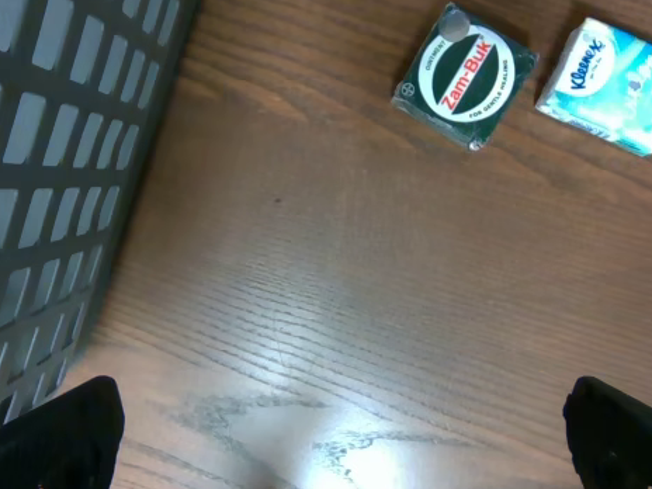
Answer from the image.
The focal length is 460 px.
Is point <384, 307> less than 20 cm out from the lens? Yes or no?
No.
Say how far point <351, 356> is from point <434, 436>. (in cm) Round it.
8 cm.
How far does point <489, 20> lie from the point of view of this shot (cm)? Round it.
28 cm.
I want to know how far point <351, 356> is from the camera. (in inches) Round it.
12 in.
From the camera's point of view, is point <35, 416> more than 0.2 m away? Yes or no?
No.
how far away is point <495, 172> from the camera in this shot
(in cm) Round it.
29 cm.
